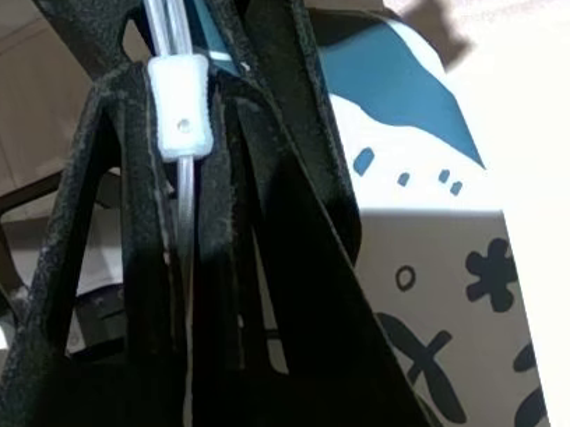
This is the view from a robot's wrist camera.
Judging from the image, how far is the spot at [549, 38] from the spot at [435, 369], in cm? Round it.
Answer: 23 cm.
how much farther is the spot at [42, 147] compared to the spot at [464, 53]
Measure in cm. Round it.
Answer: 82 cm.
Could you check if the spot at [281, 6] is closer to the camera than 30 cm? True or false?
Answer: True.
What's the distance to the spot at [435, 369] from the camera position, in cm? Round it.
Answer: 16 cm.
